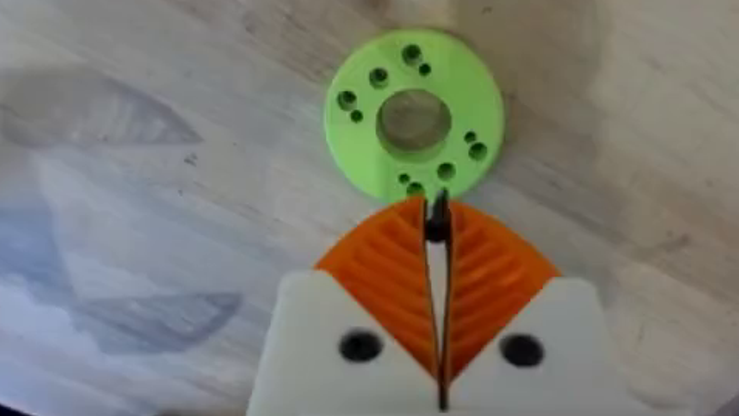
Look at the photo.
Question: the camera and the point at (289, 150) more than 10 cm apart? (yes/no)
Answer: Yes

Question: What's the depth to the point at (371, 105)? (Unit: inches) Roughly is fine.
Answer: 11 in

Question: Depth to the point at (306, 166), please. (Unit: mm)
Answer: 313 mm

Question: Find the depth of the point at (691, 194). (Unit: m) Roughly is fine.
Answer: 0.30 m

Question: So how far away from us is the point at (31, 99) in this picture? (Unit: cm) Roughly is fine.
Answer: 31 cm

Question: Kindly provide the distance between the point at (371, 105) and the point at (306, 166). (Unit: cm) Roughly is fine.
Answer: 6 cm

